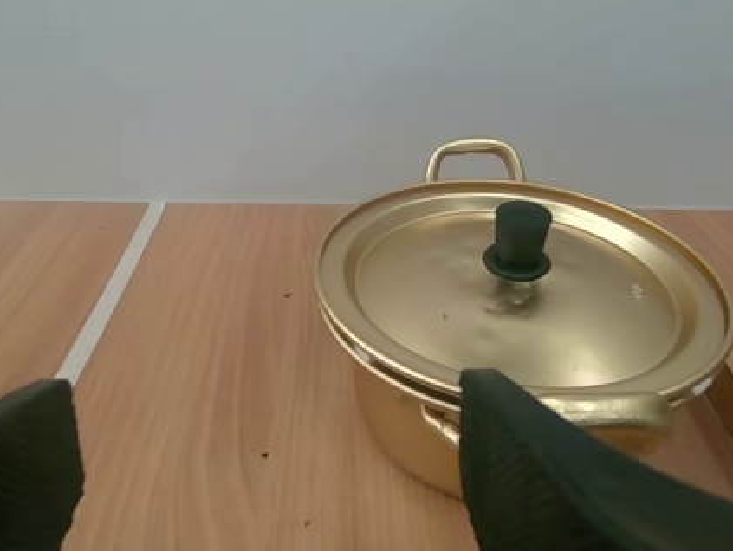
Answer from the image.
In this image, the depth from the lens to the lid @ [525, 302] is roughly 26.8 cm.
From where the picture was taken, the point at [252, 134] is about 47.2 cm away.
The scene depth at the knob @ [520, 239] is 27.2 cm.
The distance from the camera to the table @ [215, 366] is 34.7 cm.
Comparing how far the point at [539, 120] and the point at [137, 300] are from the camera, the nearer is the point at [137, 300].
